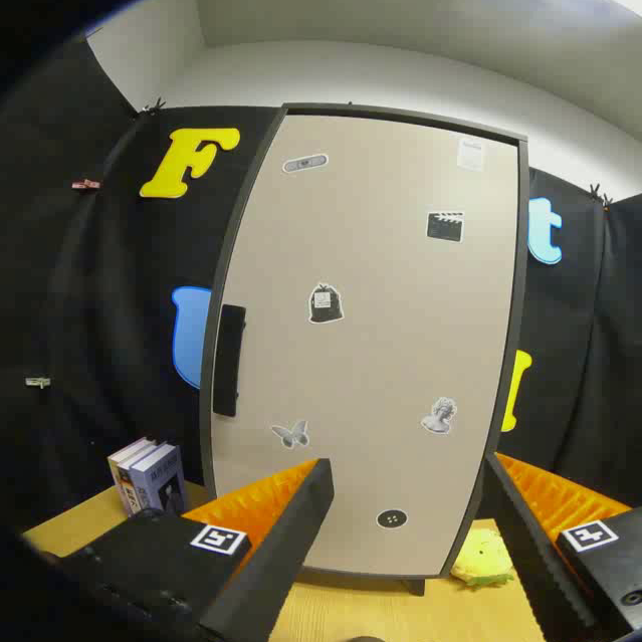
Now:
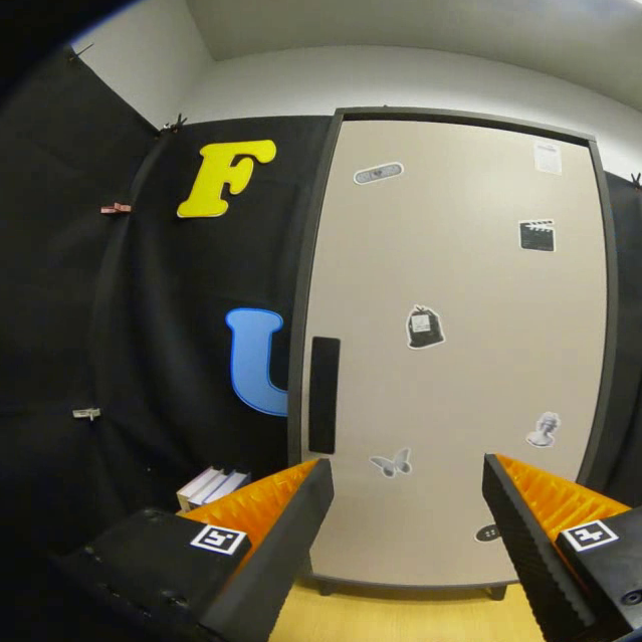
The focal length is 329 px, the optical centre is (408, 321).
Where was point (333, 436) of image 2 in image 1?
[234, 402]
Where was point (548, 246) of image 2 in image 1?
[454, 236]
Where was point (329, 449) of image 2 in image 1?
[230, 414]
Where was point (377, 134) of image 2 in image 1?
[313, 127]
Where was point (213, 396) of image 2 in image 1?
[153, 370]
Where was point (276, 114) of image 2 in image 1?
[246, 103]
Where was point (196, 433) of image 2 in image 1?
[134, 405]
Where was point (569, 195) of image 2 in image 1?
[486, 190]
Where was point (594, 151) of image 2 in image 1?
[522, 151]
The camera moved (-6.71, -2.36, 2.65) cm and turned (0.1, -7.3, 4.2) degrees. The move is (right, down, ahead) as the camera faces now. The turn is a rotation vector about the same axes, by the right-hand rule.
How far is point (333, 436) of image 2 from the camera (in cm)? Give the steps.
In image 1: (234, 402)
Lens distortion: too large to triangulate
Depth ≈ 35.3 cm
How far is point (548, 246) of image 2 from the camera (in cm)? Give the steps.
In image 1: (454, 236)
Lens distortion: too large to triangulate
Depth ≈ 36.1 cm
